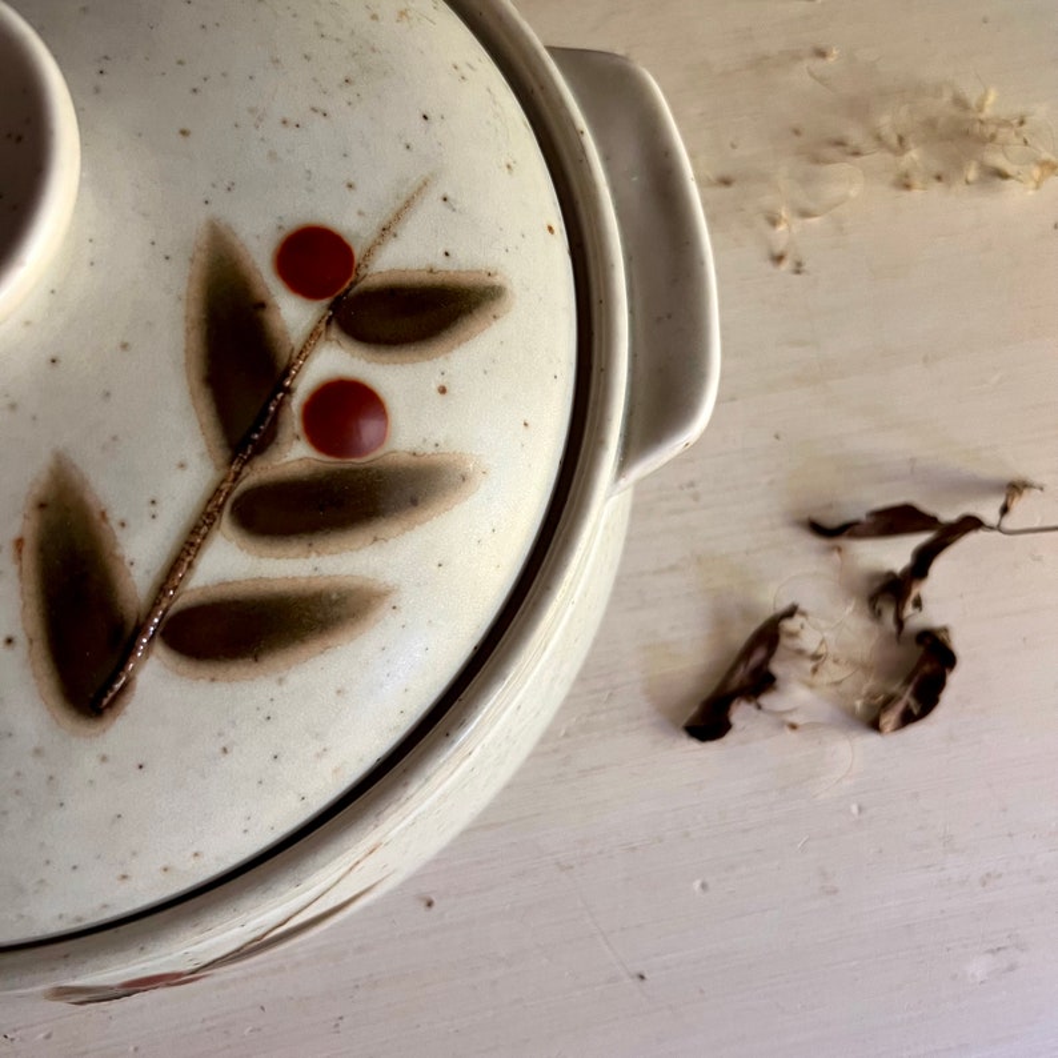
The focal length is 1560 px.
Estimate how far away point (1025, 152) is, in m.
0.40
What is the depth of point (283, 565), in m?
0.23
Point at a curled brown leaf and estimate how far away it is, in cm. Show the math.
Position in the image: (740, 680)
Endpoints: (697, 738), (794, 602)
Span in pixels = √((794 - 697)² + (738 - 602)²) = 167 px
Actual span ≈ 4.0 cm
Depth = focal length × actual span / span in pixels = 1560 × 4.0 / 167 = 37.4 cm
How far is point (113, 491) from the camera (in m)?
0.22
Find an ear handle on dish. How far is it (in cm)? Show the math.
Position in the image: (653, 260)
Endpoints: (617, 56), (681, 448)
Span in pixels = √((681 - 617)² + (448 - 56)²) = 397 px
Actual span ≈ 7.1 cm
Depth = focal length × actual span / span in pixels = 1560 × 7.1 / 397 = 27.9 cm
